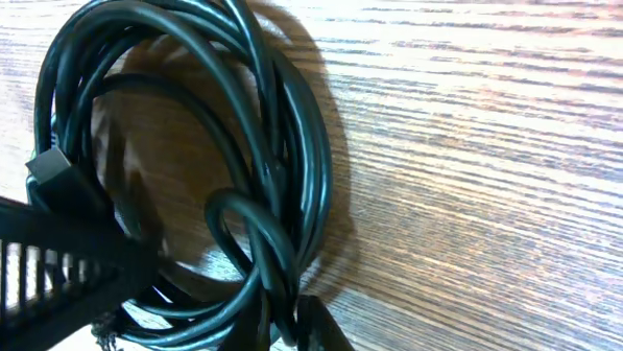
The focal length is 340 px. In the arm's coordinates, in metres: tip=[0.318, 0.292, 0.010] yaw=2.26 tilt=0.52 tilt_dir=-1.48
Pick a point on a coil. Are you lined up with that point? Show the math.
Coil: at (291, 157)
Spot straight below the gripper: (291, 306)
Gap right in the image ≈ -0.003 m
Gap up in the image ≈ 0.042 m
Image right, in the arm's axes = (cos(yaw), sin(yaw)) = (cos(2.26), sin(2.26)) = (-0.636, 0.772)
Image up, in the arm's axes = (-sin(yaw), cos(yaw)) = (-0.772, -0.636)
Move = gap right × image right + gap up × image up = -0.003 × (-0.636, 0.772) + 0.042 × (-0.772, -0.636) = (-0.031, -0.029) m
Goal = tip + move = (0.318, 0.292) + (-0.031, -0.029) = (0.287, 0.263) m
Length of the move = √((-0.031)² + (-0.029)²) = 0.042 m
Lined up (within 0.02 m)? 0.042 ≥ 0.02, so no
